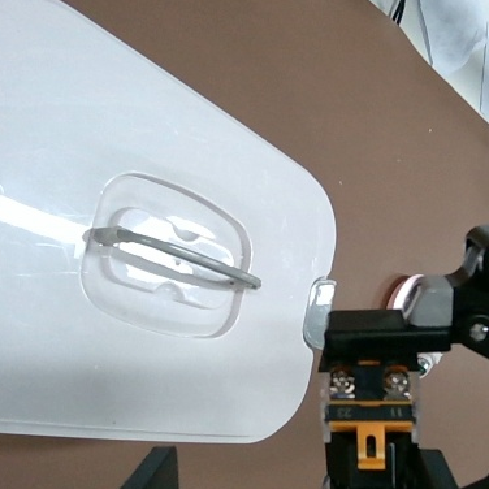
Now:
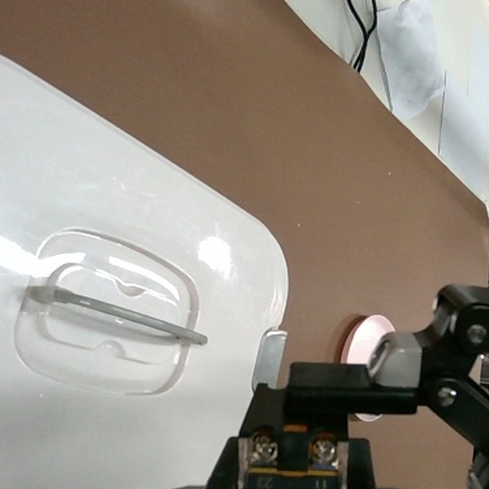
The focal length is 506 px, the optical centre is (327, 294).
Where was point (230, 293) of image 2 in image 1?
[281, 241]
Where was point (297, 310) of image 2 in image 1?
[342, 267]
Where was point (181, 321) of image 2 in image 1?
[234, 265]
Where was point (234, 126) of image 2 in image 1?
[275, 82]
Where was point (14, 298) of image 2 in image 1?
[80, 239]
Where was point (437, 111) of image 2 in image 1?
[478, 65]
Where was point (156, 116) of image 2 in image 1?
[199, 72]
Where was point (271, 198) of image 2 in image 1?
[313, 155]
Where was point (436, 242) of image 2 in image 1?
[478, 202]
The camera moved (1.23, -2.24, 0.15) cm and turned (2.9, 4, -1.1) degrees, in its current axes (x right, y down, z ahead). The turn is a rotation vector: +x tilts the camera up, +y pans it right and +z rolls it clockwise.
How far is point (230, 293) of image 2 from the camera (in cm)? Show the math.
Match in image 1: (281, 241)
Lens distortion: small
Without the rotation = (281, 241) rotated by (-2.9, -4, 1.1) degrees = (246, 265)
Parallax in y = 265 - 293 = -28 px
Pixels from centre = 265 - 294 = -29 px
Depth = (focal length * move down - pixels from centre * move ahead) / parallax = (506 * (-2.24) - (-29) * 0.15) / (-28) = (-1133.44 - (-4.35)) / (-28) = -1129.09 / (-28) = 40.3 cm
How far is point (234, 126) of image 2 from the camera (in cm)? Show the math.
Match in image 1: (275, 82)
Lens distortion: small
Without the rotation = (275, 82) rotated by (-2.9, -4, 1.1) degrees = (244, 108)
Parallax in y = 108 - 126 = -18 px
Pixels from centre = 108 - 294 = -186 px
Depth = (focal length * move down - pixels from centre * move ahead) / parallax = (506 * (-2.24) - (-186) * 0.15) / (-18) = (-1133.44 - (-27.9)) / (-18) = -1105.54 / (-18) = 61.4 cm
